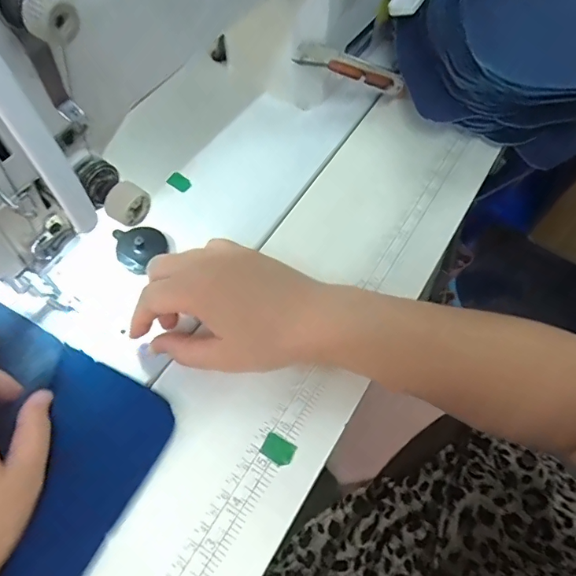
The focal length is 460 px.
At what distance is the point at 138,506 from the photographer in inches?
10.29

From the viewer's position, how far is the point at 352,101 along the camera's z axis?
1.444ft

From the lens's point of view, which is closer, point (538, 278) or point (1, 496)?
point (1, 496)

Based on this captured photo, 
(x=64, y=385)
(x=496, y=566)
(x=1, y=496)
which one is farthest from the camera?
(x=496, y=566)

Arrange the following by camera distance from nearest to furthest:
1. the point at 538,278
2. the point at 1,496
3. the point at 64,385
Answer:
1. the point at 1,496
2. the point at 64,385
3. the point at 538,278

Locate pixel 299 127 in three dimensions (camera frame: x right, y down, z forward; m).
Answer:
(0.010, -0.147, 0.420)

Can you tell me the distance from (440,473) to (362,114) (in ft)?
1.120

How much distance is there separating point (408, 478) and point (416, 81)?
0.369m

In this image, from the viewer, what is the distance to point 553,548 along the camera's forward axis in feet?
1.185

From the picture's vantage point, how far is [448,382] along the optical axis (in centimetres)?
30.2

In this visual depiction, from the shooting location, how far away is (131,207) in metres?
0.210

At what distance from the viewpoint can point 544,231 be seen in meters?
0.737

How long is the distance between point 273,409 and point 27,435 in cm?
14.3

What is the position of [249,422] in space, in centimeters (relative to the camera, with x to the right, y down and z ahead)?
(-2.4, 8.5, 28.8)

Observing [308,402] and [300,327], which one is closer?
[300,327]

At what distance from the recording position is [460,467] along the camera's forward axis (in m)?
0.403

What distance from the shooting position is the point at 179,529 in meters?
0.259

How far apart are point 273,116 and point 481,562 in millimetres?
417

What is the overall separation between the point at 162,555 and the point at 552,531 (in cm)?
30.8

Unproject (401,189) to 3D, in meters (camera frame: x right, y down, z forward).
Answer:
(0.098, -0.085, 0.394)

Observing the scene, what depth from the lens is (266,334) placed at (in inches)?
10.27

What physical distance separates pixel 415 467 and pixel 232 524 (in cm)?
22.9

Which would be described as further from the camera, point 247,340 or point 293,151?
point 293,151
